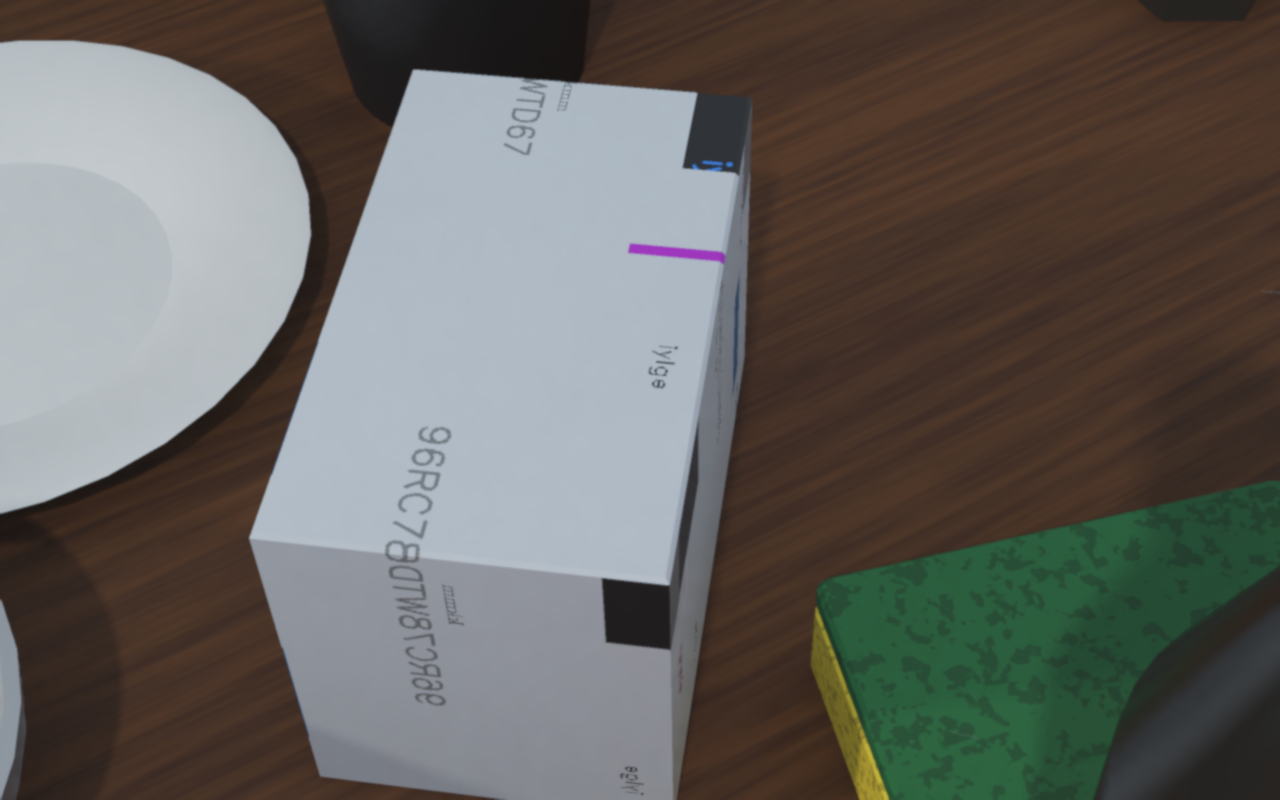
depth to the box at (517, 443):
12.7 inches.
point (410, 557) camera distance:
12.2 inches.
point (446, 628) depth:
12.8 inches.
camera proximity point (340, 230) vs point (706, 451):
Point (706, 451).
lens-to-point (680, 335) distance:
13.3 inches.
